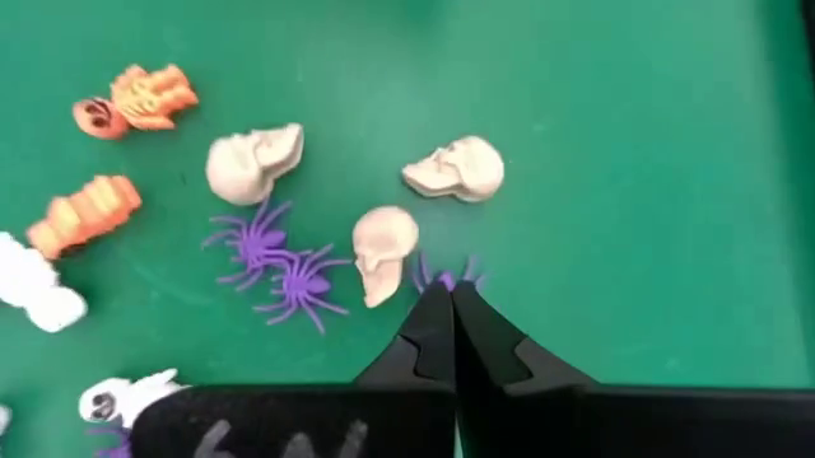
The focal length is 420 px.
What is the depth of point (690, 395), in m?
0.036
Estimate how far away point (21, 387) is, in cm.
13.9
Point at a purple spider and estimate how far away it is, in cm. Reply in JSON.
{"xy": [303, 285], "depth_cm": 15.1}
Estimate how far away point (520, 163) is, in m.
0.165
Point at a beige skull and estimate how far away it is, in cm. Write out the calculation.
Location: (386, 229)
Edge pixels: (385, 206), (385, 299)
Apparent size = 299 - 206 = 93 px
Actual size: about 3.3 cm
Depth = focal length * actual size / apparent size = 420 * 3.3 / 93 = 14.9 cm
